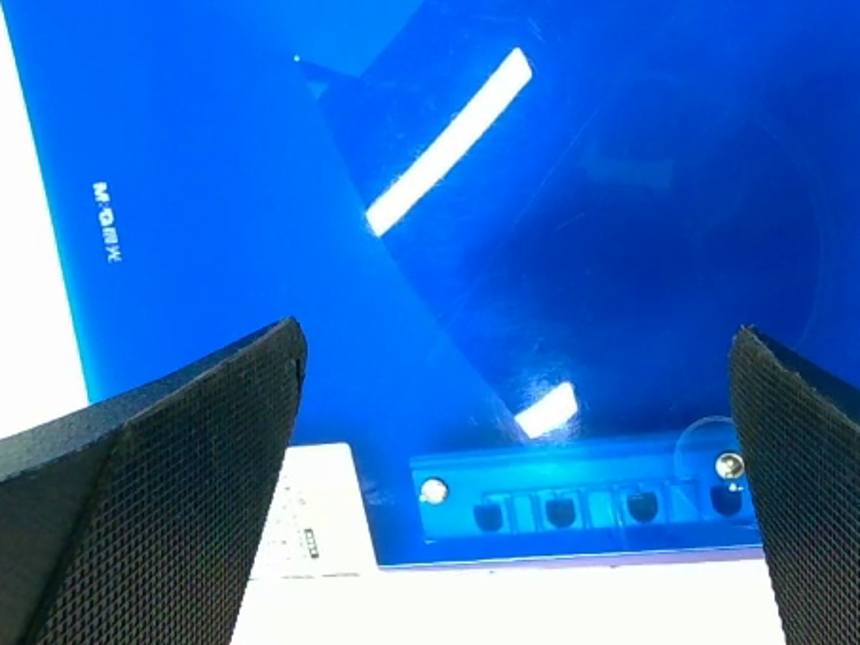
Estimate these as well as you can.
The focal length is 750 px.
Gripper aimed at the folder near x=695, y=110, within 20 mm? Answer in JSON.
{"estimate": false}

After a 170 mm push forward along its pointing axis, is the end effector still shy of the folder near x=695, y=110? Answer in JSON.
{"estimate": false}

